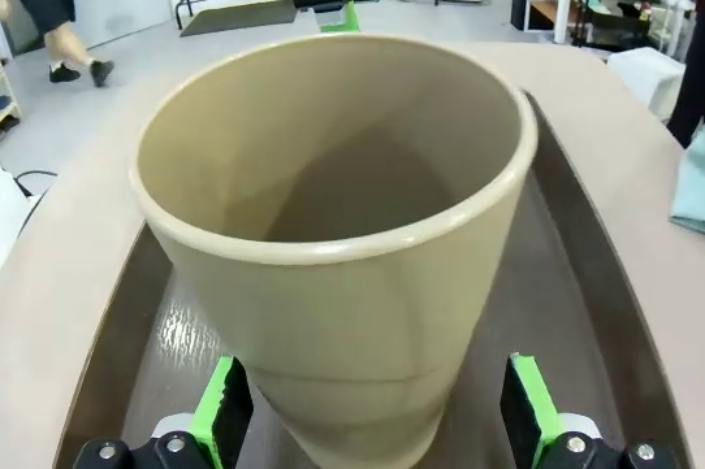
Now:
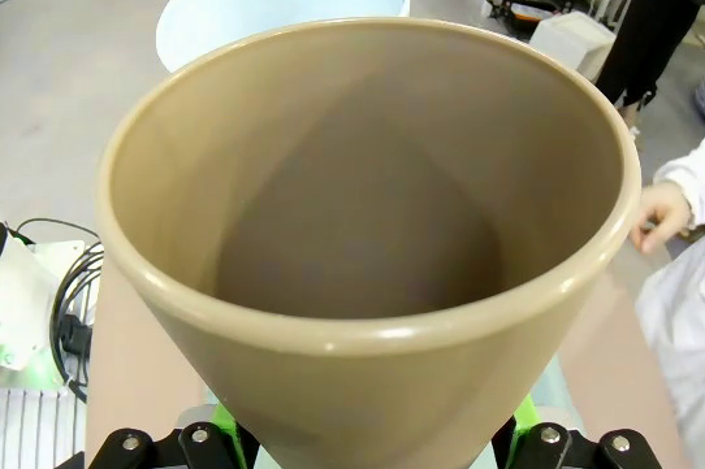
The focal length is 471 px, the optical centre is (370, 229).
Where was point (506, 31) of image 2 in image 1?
hidden
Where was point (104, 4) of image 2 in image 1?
[178, 55]
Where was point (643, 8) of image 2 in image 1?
out of view
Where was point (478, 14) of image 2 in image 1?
hidden
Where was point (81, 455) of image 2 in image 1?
hidden
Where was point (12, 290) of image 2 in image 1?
out of view
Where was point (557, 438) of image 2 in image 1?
on the gripper
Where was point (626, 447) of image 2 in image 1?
on the gripper
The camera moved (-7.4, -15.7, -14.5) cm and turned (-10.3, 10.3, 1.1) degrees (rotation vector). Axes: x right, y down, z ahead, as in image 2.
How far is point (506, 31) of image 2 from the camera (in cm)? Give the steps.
Same point in image 1: hidden, so can't triangulate
Depth by eye ≈ 243.6 cm
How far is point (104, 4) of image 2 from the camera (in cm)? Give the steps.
Same point in image 1: (178, 55)
Lens distortion: too large to triangulate
Depth by eye ≈ 246.5 cm
